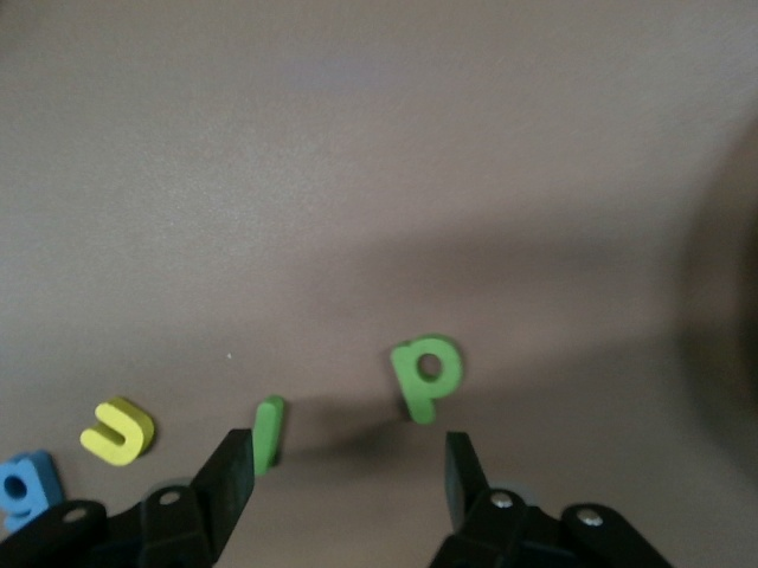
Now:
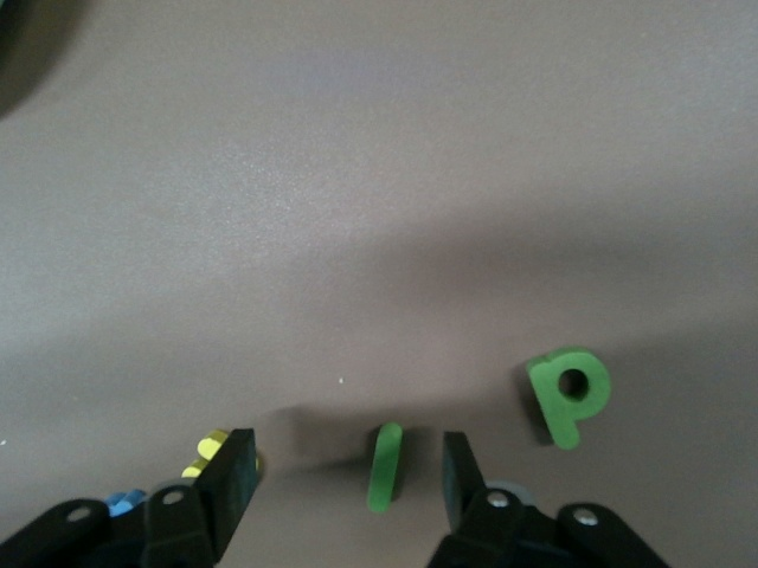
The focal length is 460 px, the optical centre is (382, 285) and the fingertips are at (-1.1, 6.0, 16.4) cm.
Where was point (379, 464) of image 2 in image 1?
[258, 432]
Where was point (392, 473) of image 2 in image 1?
[273, 442]
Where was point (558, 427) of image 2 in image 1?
[415, 405]
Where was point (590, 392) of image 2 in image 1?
[444, 374]
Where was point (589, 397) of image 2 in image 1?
[442, 378]
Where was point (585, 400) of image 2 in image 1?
[439, 381]
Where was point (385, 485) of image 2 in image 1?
[265, 452]
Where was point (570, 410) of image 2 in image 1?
[426, 389]
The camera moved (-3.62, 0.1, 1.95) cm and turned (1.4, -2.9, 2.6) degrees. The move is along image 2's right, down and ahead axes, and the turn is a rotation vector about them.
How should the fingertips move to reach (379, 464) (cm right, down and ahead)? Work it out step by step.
Match in image 1: (258, 432)
Lens distortion: small
With the camera's turn undone = (258, 432) rotated by (-1.4, 2.9, -2.6) degrees = (289, 448)
Shift in x = 289 − 379 = -90 px
Pixels from centre = 289 − 382 = -93 px
Depth = (focal length × move right − pixels from centre × move ahead) ÷ shift = (460 × (-3.62) − (-93) × 1.95) ÷ (-90) = (-1665.2 − (-181.35)) ÷ (-90) = -1483.85 ÷ (-90) = 16.5 cm
Right of the camera = (x − centre x) × depth ÷ focal length = (379 − 382) × 16.5 ÷ 460 = -0.1 cm
Down from the camera = (y − centre y) × depth ÷ focal length = (464 − 285) × 16.5 ÷ 460 = 6.4 cm
From the fingertips = (right, down, depth) − fingertips = (-0.1, 6.4, 16.5) − (-1.1, 6.0, 16.4) = (1.0, 0.4, 0.1) cm
Would the fingertips close on that exact spot? yes
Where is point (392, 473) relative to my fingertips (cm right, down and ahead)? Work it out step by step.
Match in image 1: (273, 442)
Lens distortion: small
With the camera's turn undone = (273, 442) rotated by (-1.4, 2.9, -2.6) degrees = (304, 457)
Shift in x = 304 − 392 = -88 px
Pixels from centre = 304 − 382 = -78 px
Depth = (focal length × move right − pixels from centre × move ahead) ÷ shift = (460 × (-3.62) − (-78) × 1.95) ÷ (-88) = (-1665.2 − (-152.1)) ÷ (-88) = -1513.1 ÷ (-88) = 17.2 cm
Right of the camera = (x − centre x) × depth ÷ focal length = (392 − 382) × 17.2 ÷ 460 = 0.4 cm
Down from the camera = (y − centre y) × depth ÷ focal length = (473 − 285) × 17.2 ÷ 460 = 7.0 cm
From the fingertips = (right, down, depth) − fingertips = (0.4, 7.0, 17.2) − (-1.1, 6.0, 16.4) = (1.5, 1.0, 0.8) cm
Would the fingertips close on that exact spot? maybe
